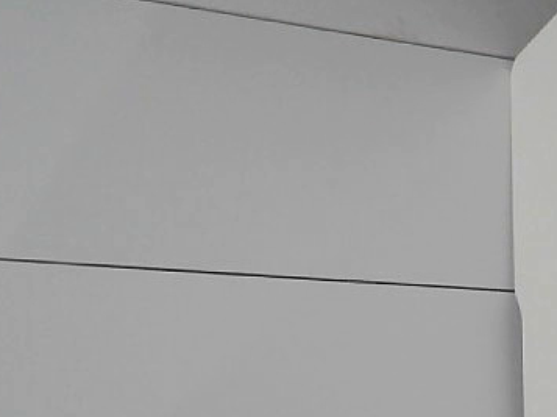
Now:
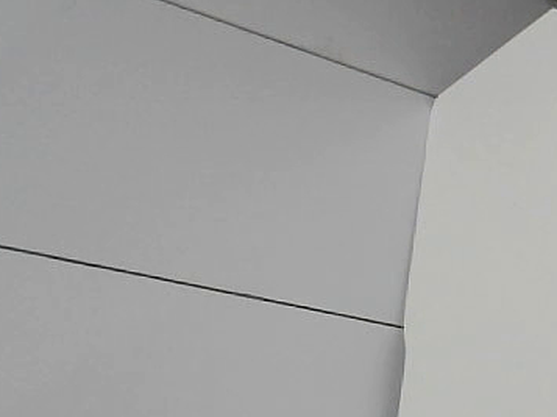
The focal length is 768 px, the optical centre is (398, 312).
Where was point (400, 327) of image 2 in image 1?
[511, 291]
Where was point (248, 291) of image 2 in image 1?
[360, 277]
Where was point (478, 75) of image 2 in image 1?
[553, 28]
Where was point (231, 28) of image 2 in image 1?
[307, 30]
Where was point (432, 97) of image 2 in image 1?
[510, 60]
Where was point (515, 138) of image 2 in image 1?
out of view
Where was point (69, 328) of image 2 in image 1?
[204, 334]
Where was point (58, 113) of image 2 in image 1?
[165, 138]
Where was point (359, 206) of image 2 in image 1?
[453, 180]
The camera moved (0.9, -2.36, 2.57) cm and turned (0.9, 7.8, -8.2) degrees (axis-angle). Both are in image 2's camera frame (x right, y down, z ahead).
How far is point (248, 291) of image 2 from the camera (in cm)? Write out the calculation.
Match in image 1: (360, 277)
Lens distortion: small
With the camera's turn undone = (360, 277) rotated by (-0.9, -7.8, 8.2) degrees = (259, 276)
Disparity in y = 276 - 291 = -15 px
Pixels from centre = 276 - 312 = -36 px
Depth = (focal length * move down - pixels from centre * move ahead) / disparity = (768 * (-2.36) - (-36) * 2.57) / (-15) = (-1812.48 - (-92.52)) / (-15) = -1719.96 / (-15) = 114.7 cm
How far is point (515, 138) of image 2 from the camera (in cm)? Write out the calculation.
Match in image 1: out of view, so can't triangulate
Estimated depth: about 102.8 cm
